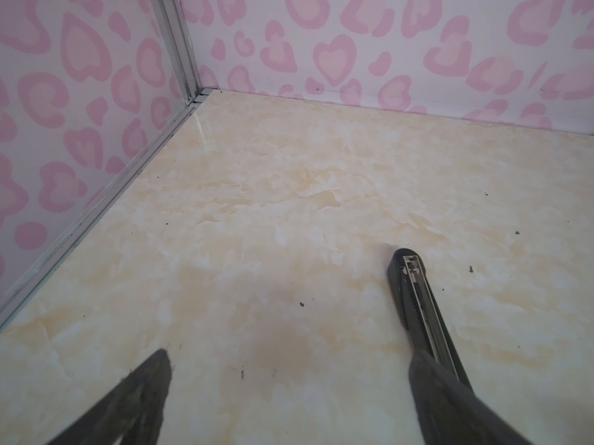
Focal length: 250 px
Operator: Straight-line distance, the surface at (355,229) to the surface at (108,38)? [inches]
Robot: 17 in
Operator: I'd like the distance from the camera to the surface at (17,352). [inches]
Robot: 8 in
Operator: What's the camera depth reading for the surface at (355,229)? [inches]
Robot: 12 in
